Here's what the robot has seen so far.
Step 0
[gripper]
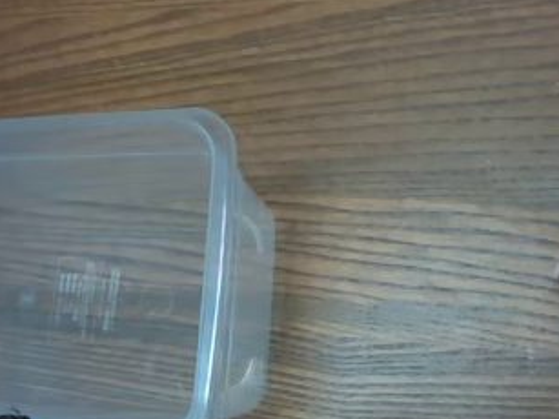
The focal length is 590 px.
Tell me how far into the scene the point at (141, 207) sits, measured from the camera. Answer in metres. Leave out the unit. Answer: 0.348
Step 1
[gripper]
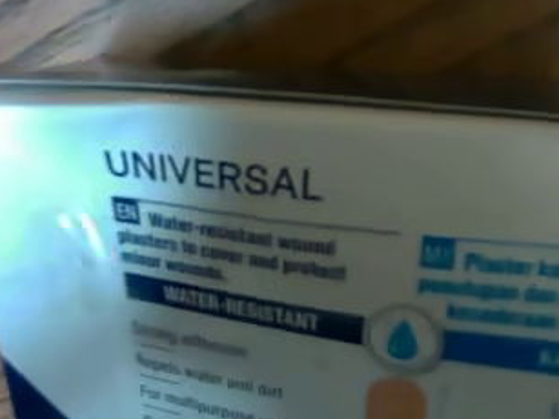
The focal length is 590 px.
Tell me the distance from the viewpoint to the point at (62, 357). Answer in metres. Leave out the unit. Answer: 0.066
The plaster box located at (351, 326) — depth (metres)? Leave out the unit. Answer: 0.056
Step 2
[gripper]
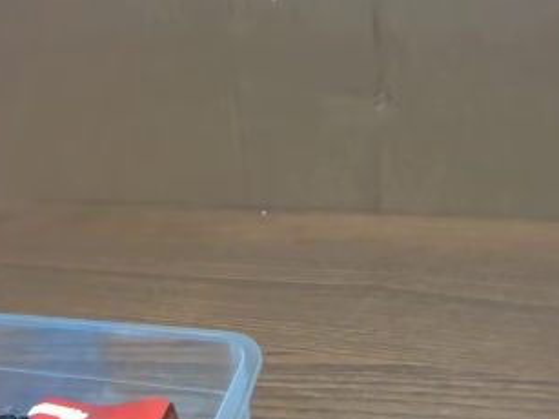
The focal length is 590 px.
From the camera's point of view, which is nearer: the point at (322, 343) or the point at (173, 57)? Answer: point at (322, 343)
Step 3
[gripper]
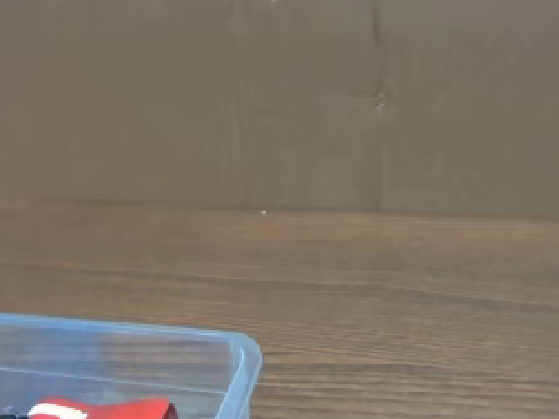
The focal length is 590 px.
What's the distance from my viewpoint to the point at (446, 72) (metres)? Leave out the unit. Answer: 0.569
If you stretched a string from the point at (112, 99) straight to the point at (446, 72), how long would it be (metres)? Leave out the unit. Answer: 0.371
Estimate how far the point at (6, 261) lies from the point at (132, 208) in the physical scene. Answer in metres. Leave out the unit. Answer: 0.157
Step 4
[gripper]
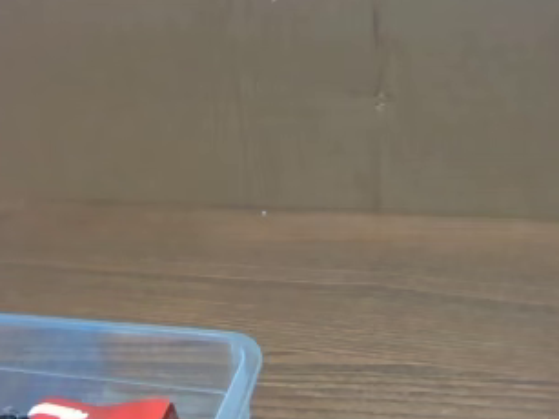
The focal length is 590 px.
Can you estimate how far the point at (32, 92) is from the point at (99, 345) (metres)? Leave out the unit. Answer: 0.496
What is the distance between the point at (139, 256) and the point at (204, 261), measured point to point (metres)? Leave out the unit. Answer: 0.071
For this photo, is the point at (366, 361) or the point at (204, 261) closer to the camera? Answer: point at (366, 361)
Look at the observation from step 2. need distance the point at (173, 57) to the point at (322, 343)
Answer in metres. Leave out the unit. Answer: 0.366
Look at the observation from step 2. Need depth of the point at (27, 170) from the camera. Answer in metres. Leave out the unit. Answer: 0.766
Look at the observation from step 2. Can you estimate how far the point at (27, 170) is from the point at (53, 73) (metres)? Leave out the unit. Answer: 0.140
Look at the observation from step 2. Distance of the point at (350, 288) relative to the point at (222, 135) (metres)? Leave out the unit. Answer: 0.252
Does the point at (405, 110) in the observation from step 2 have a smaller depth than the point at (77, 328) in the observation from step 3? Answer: nope
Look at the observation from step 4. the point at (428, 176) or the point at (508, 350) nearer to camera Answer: point at (508, 350)
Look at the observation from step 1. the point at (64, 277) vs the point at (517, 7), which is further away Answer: point at (517, 7)
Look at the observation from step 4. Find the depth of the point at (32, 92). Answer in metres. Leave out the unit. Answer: 0.716
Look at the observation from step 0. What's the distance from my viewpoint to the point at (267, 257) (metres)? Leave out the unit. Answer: 0.305
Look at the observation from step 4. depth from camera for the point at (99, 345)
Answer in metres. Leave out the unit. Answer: 0.311
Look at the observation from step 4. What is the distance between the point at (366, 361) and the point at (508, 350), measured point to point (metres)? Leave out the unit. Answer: 0.102
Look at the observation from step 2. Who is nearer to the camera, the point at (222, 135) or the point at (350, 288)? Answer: point at (350, 288)
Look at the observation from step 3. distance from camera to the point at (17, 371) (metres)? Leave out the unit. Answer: 0.331
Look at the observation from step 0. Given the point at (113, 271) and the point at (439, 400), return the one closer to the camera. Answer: point at (439, 400)
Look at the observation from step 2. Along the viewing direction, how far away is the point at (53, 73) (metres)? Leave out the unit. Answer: 0.696
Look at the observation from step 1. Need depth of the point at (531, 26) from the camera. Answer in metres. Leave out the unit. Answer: 0.089
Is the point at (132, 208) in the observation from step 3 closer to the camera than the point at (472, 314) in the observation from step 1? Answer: nope
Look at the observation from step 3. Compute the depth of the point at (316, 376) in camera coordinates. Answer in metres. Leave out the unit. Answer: 0.402
